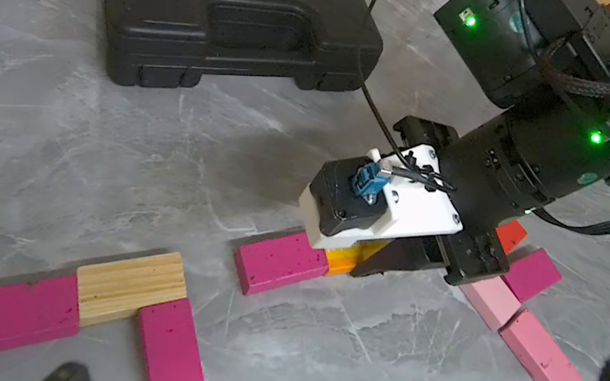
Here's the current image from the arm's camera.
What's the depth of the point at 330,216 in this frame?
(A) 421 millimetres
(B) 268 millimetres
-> B
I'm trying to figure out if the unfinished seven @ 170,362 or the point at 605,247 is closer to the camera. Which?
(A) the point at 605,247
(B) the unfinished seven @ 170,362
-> B
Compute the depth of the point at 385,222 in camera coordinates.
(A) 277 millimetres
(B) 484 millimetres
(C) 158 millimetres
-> A
